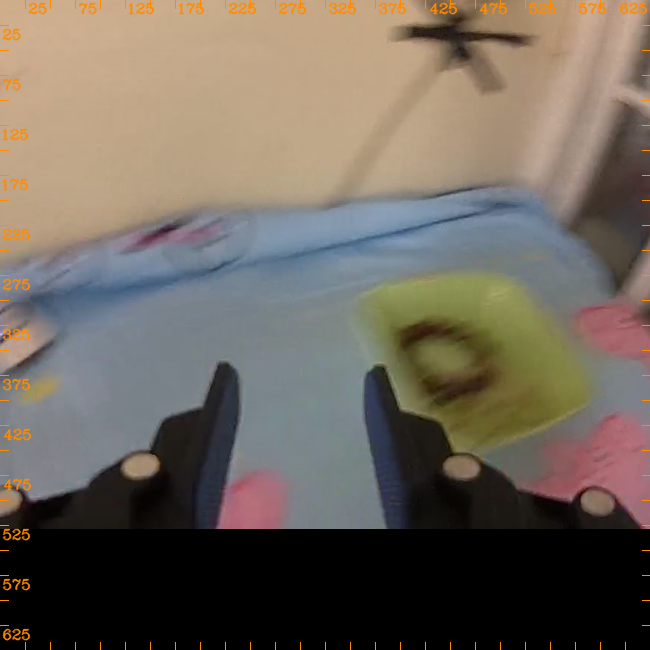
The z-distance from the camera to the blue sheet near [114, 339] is 13.9 inches.
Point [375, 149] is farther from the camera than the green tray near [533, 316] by 4.1 inches.
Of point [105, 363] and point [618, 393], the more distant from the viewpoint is point [618, 393].
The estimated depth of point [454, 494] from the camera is 2.8 inches.
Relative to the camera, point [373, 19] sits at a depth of 16.0 inches.
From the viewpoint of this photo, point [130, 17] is 11.8 inches away.
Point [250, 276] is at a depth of 17.7 inches.
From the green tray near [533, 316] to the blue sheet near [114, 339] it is 14.8 inches.
